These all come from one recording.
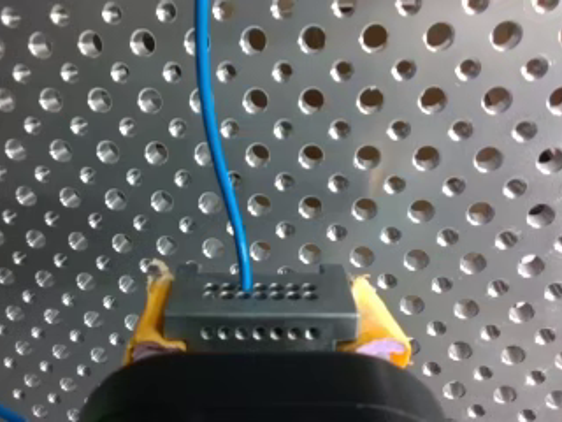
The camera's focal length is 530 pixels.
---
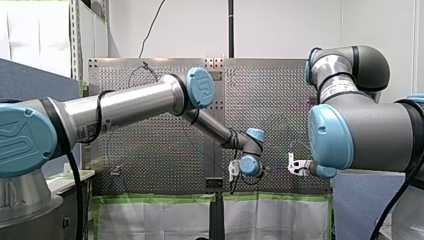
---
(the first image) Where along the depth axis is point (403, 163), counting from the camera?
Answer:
Approx. 191mm.
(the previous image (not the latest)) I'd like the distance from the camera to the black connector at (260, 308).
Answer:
Approx. 117mm.
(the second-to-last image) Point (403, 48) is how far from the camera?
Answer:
Approx. 177mm.
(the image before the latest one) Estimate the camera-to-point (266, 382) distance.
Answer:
Approx. 80mm.
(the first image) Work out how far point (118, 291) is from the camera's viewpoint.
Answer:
Approx. 230mm.
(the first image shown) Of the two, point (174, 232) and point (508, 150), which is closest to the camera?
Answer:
Point (508, 150).
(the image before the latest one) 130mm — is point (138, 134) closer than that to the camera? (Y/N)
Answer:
N.
